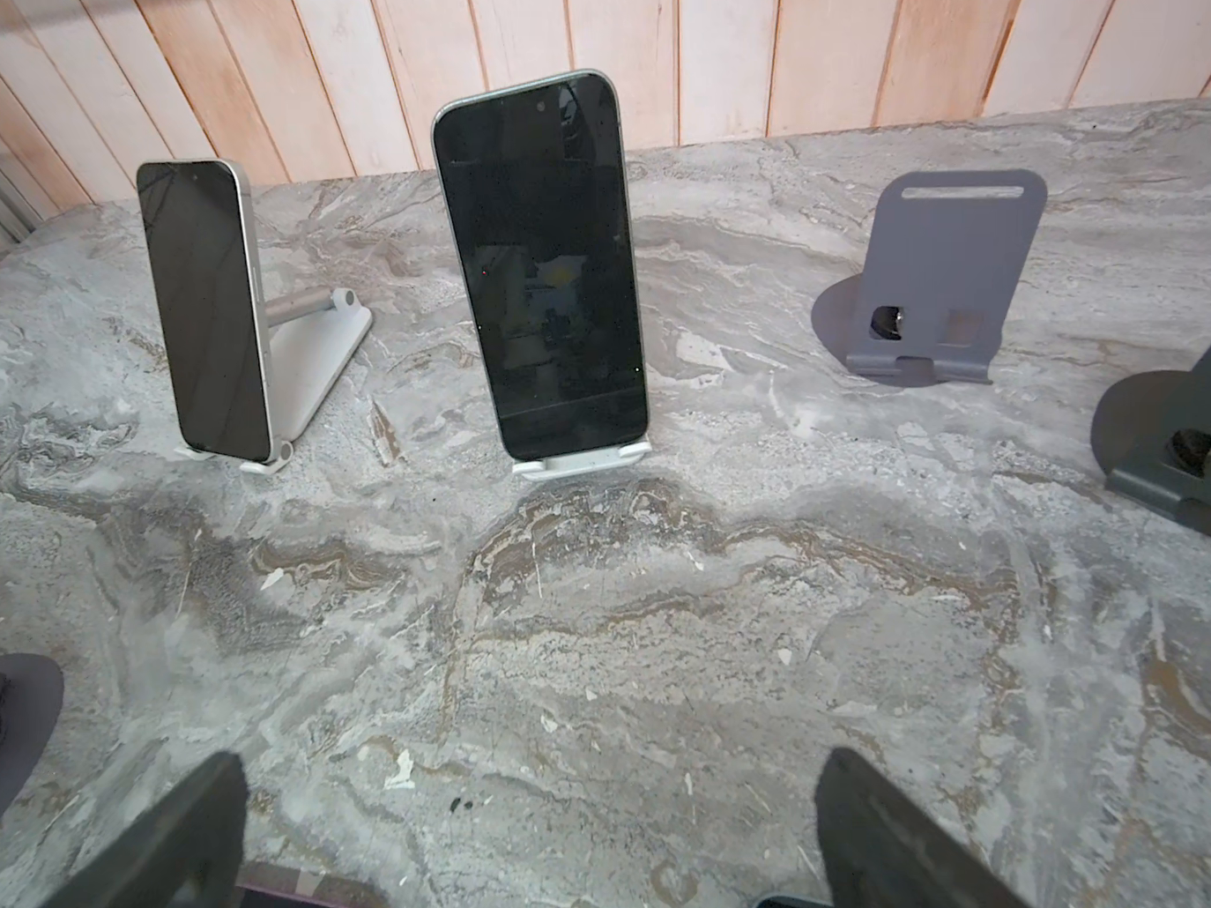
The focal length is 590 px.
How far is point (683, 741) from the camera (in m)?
0.22
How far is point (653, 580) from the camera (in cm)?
25.8
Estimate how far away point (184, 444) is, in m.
0.37
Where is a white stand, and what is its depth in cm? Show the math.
Position in the image: (573, 465)
Edge pixels: (515, 474), (651, 449)
Size in pixels = sqrt((651 - 515)^2 + (474 - 449)^2) = 138 px
Real size: about 6.6 cm
Distance = focal length * real size / size in pixels = 590 * 6.6 / 138 = 28.2 cm
